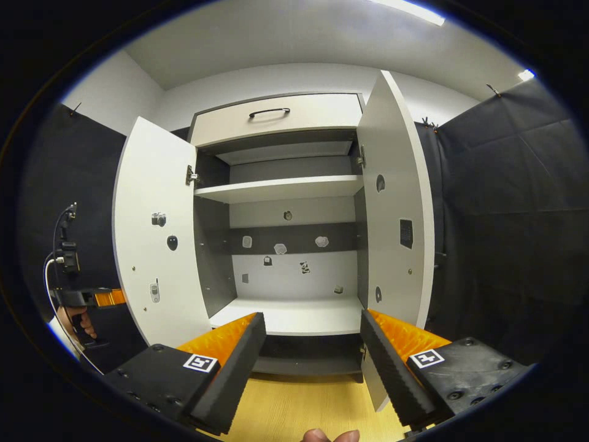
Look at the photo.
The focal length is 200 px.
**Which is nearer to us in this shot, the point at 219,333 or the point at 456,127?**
It's the point at 219,333.

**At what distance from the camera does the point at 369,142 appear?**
The depth is 36.1 centimeters.

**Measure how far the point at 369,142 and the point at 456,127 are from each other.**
It comes to 88.9 centimeters.

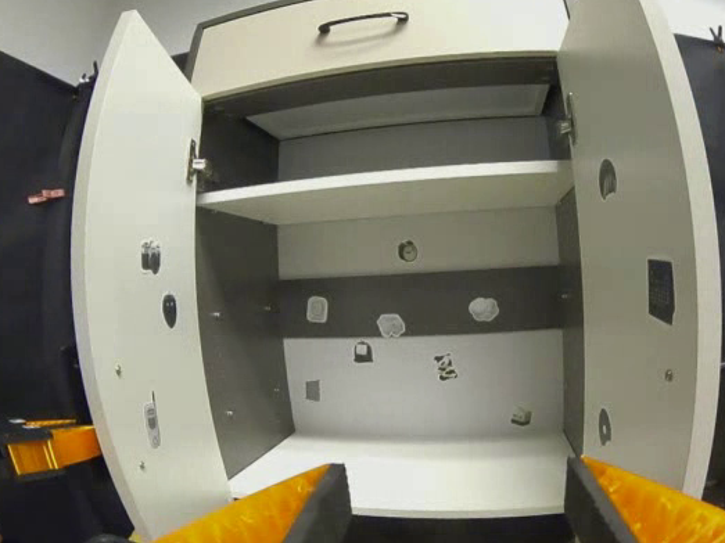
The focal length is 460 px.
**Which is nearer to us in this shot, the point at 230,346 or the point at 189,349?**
It's the point at 189,349.

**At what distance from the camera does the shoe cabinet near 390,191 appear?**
The depth is 53.4 centimeters.

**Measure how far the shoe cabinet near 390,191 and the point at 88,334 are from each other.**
It comes to 38.2 centimeters.

